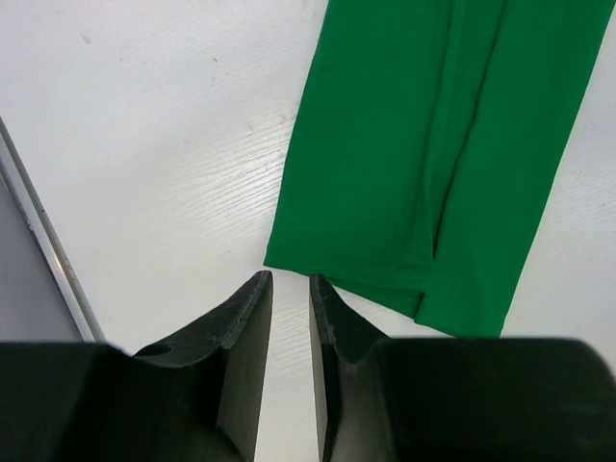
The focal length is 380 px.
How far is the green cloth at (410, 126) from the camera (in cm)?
32.1
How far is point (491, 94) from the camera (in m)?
0.310
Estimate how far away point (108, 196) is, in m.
0.334
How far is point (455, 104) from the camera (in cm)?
31.2
